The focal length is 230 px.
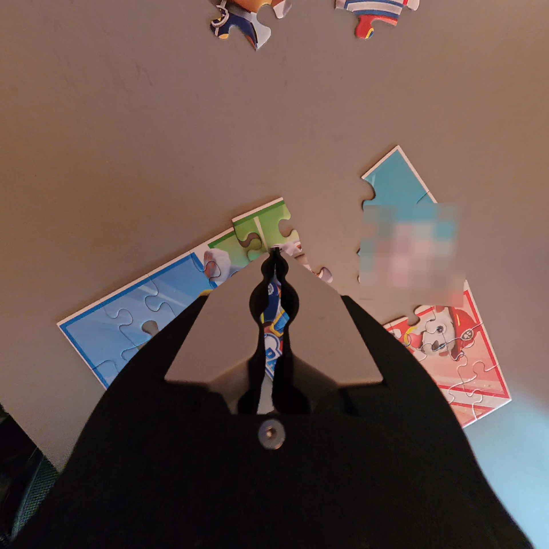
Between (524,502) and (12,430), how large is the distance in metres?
0.630

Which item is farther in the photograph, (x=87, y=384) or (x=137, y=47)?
(x=87, y=384)

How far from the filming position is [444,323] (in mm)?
177

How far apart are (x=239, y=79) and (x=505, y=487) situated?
0.388m

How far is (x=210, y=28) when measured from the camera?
134 millimetres

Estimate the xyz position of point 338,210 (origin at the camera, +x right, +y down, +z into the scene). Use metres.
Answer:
(0.044, -0.044, 0.157)

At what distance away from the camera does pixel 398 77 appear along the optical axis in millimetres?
147

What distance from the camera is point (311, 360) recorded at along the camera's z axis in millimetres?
70

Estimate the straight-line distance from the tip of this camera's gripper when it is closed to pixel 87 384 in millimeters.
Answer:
157

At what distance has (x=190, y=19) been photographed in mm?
132

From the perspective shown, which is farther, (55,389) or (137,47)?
(55,389)

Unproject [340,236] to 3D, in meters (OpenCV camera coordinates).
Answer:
(0.046, -0.027, 0.160)

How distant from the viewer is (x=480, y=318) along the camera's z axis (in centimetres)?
17.9

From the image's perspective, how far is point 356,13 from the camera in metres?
0.140

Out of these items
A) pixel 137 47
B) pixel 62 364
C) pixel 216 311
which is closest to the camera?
pixel 216 311

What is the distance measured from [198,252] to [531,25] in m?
0.263

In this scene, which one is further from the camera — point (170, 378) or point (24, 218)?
point (24, 218)

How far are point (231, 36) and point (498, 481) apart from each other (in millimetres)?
399

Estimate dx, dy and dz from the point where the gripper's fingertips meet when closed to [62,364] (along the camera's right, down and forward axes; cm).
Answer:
(-14.2, 7.5, 0.1)

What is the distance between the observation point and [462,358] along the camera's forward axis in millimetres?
183

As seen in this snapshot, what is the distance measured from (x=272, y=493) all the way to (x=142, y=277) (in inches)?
5.68

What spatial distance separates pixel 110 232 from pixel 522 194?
286 millimetres

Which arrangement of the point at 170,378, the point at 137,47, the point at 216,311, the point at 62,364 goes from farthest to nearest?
the point at 62,364, the point at 137,47, the point at 216,311, the point at 170,378

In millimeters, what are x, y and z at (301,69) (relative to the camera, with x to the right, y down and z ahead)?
(16, -126, 142)

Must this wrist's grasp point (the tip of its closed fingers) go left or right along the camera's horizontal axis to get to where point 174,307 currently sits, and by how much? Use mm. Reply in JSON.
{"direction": "left", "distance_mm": 68}

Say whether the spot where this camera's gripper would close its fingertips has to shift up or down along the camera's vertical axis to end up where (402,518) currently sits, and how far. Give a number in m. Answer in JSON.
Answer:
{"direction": "down", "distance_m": 0.056}

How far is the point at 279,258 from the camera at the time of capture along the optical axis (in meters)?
0.124
